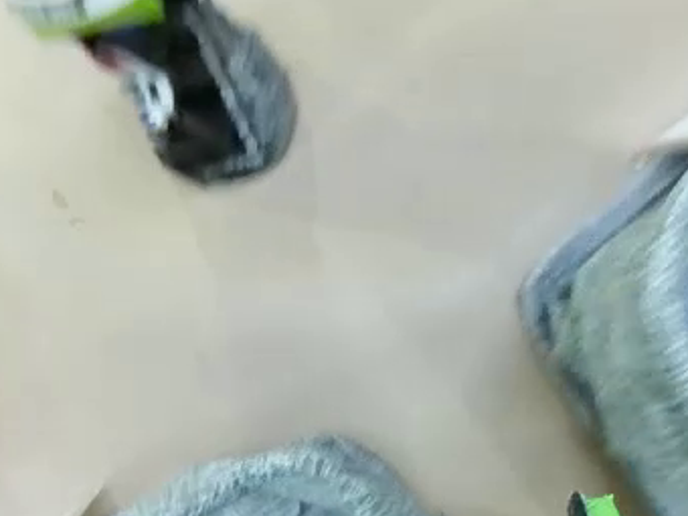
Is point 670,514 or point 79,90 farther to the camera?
point 79,90

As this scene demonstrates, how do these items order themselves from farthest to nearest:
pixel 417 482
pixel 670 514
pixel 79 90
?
pixel 79 90 → pixel 417 482 → pixel 670 514

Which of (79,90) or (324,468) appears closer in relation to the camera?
(324,468)

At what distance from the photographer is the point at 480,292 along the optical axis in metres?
0.257

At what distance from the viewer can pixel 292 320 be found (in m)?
0.263

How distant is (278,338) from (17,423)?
0.113 m

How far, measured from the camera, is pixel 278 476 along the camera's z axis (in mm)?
181

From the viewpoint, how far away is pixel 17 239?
0.936ft

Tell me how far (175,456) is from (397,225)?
0.117 m

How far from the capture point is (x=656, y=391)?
0.146m

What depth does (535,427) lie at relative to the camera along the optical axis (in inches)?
9.64

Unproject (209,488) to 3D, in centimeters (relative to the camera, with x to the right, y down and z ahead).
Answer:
(-3.5, 5.9, 18.0)

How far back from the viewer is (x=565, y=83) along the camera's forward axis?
0.269 m

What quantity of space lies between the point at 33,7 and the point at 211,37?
0.056 metres

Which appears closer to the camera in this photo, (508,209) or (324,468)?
(324,468)

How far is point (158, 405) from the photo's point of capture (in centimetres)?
26.3

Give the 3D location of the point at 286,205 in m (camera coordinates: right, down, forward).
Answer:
(-0.021, -0.020, 0.273)

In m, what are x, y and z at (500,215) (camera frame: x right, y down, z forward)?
(0.057, -0.016, 0.262)

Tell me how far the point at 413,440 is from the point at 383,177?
0.315 ft

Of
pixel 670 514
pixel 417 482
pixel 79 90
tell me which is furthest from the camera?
pixel 79 90

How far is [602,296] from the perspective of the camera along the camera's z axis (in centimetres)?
18.0

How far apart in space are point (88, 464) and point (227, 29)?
0.167 m

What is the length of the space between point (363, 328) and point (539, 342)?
6.2cm
